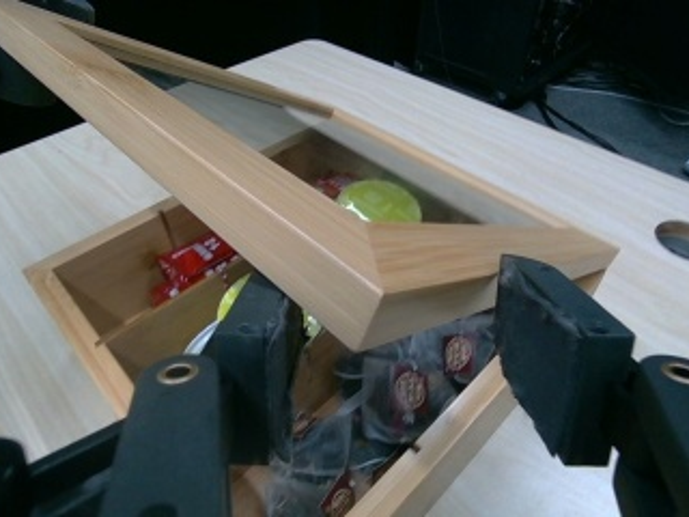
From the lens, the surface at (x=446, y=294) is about 3.5 in away.
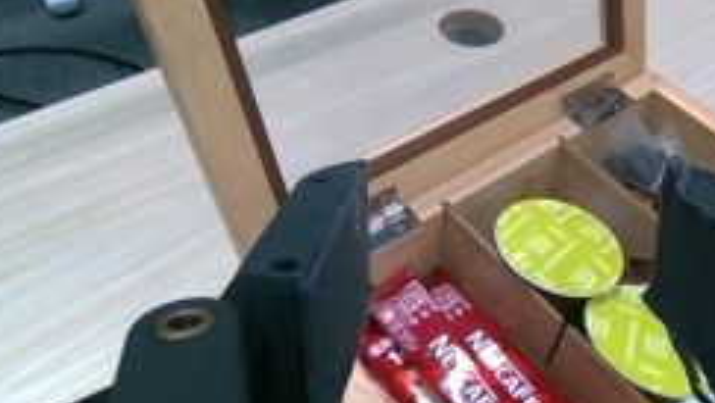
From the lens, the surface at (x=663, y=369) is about 8.2 in away.
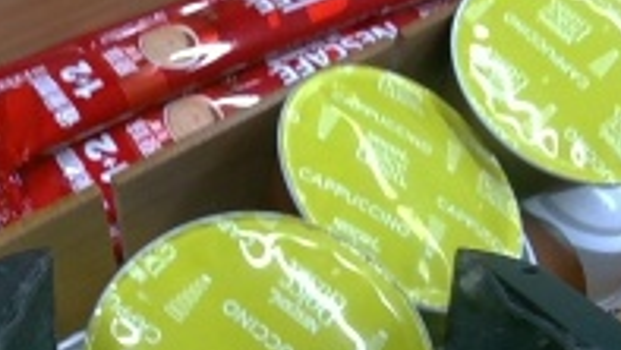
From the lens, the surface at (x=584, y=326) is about 2.9 in away.
